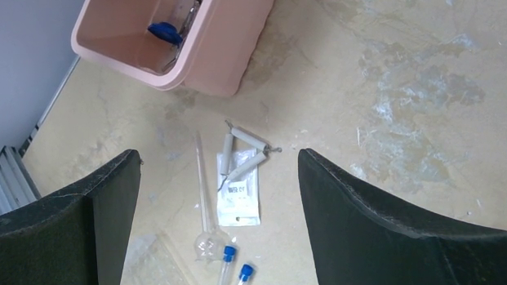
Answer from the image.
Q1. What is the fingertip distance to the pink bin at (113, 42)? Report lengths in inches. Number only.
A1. 16.0

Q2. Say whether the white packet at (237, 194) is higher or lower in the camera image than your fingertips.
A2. lower

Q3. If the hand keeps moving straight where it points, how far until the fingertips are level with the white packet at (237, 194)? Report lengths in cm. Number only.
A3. 12.4

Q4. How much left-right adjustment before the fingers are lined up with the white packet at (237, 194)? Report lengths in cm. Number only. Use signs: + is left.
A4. -2.2

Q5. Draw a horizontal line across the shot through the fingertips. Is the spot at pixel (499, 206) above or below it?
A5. below

